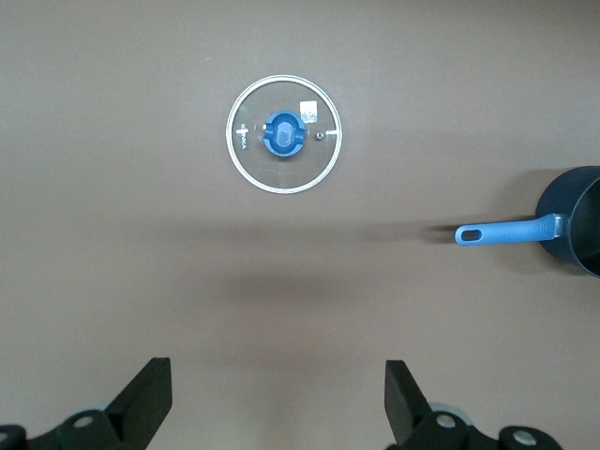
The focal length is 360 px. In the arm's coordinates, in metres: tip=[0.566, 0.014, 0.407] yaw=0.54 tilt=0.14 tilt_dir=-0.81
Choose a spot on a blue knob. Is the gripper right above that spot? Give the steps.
Blue knob: pixel (284, 131)
Going straight down, the gripper lands at: (287, 208)
Gap right in the picture ≈ -0.001 m
Gap up in the picture ≈ 0.116 m
Picture right, in the arm's axes = (cos(yaw), sin(yaw)) = (cos(0.54), sin(0.54)) = (0.858, 0.514)
Picture up, in the arm's axes = (-sin(yaw), cos(yaw)) = (-0.514, 0.858)
Move = gap right · picture right + gap up · picture up = -0.001 · (0.858, 0.514) + 0.116 · (-0.514, 0.858) = (-0.060, 0.099) m
Goal = tip + move = (0.566, 0.014) + (-0.060, 0.099) = (0.506, 0.113) m
Distance to move = √((-0.060)² + 0.099²) = 0.116 m
Lined up (within 0.02 m)? 0.116 ≥ 0.02, so no
